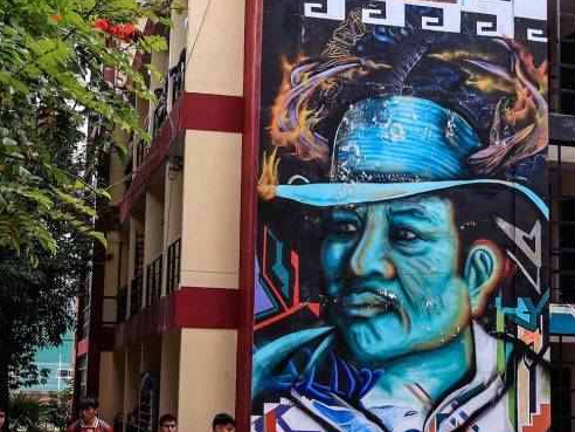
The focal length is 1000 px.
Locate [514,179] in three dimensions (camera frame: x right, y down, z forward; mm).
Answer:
(3298, -523, 14595)

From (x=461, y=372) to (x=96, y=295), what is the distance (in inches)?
503

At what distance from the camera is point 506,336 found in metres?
14.2

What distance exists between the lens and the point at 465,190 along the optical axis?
14.4 m

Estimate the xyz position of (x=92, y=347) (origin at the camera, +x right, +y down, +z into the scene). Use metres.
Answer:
(-4.63, 3.12, 23.83)

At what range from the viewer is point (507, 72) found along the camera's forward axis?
14844 mm

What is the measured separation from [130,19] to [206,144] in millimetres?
4956

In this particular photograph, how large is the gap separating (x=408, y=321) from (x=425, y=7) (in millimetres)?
4556

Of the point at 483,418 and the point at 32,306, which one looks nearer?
the point at 483,418

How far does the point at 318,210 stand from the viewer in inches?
545

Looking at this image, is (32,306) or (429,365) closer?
(429,365)

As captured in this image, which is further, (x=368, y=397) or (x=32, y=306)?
(x=32, y=306)

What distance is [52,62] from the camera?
6.85m

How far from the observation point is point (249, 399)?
13.2 m

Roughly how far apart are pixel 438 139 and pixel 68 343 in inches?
1573

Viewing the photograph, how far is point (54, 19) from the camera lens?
26.7ft

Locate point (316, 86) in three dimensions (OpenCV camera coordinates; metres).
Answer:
(0.40, -1.81, 14.14)

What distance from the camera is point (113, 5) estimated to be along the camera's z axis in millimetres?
8438

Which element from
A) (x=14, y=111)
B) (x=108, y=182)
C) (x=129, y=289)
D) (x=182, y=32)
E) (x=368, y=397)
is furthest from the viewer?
(x=108, y=182)

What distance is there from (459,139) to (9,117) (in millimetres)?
8588

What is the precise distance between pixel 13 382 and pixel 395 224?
11.2 metres

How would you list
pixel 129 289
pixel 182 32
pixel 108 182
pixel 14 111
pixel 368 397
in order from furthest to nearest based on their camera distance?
pixel 108 182
pixel 129 289
pixel 182 32
pixel 368 397
pixel 14 111

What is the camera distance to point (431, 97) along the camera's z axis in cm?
1450
